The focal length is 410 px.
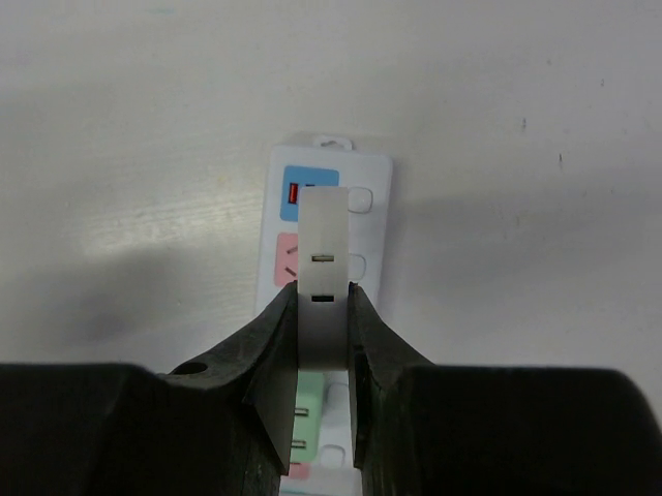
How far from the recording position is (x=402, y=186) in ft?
0.93

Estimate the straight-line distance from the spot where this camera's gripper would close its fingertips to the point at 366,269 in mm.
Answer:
108

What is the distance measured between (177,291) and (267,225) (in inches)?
3.45

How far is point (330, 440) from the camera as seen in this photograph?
26.0 centimetres

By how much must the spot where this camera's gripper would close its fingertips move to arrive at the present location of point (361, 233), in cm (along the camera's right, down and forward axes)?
(1.9, -2.6, 10.4)

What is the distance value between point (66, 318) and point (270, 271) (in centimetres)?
15.6

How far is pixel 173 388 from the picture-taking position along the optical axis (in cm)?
4.2

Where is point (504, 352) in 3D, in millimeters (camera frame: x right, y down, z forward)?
(118, 77, 290)

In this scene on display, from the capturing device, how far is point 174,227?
282mm

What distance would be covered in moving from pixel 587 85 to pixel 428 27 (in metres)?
0.12

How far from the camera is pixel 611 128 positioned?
0.28 meters

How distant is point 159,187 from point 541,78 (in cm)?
27.5

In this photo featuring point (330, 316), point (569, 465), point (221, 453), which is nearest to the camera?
point (569, 465)

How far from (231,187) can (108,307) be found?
12.1cm

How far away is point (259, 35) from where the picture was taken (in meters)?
0.28

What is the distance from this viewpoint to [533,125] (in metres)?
0.28

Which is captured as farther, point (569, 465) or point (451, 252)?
point (451, 252)

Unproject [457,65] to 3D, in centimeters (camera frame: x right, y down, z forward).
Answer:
(8.1, -12.4, 27.9)

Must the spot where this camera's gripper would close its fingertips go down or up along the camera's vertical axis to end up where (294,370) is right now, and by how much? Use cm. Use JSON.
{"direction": "down", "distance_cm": 2.3}

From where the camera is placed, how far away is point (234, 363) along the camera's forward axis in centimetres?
8.0

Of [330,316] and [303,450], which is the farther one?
[303,450]

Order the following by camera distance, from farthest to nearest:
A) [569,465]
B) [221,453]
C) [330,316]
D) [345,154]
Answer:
1. [345,154]
2. [330,316]
3. [221,453]
4. [569,465]

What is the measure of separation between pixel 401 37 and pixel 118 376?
0.29 m

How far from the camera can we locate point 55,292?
28.3cm

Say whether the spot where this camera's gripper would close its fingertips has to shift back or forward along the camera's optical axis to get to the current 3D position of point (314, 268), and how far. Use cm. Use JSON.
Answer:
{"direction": "back", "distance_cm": 2.1}

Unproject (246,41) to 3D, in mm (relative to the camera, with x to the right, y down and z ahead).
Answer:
(-63, -139, 276)

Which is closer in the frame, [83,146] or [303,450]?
[303,450]
